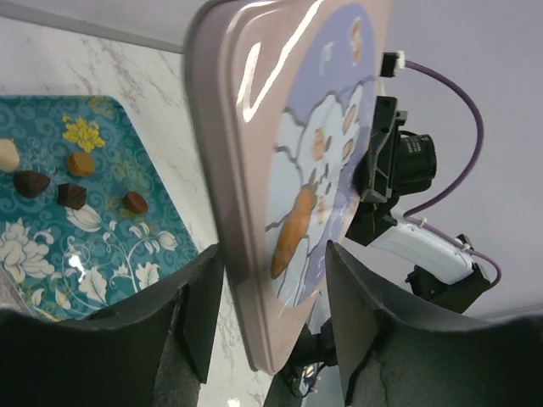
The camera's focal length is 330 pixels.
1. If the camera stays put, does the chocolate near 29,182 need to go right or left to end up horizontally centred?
right
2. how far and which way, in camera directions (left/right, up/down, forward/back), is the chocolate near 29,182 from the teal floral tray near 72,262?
left 1.1 inches, up 3.5 inches, back 1.1 inches
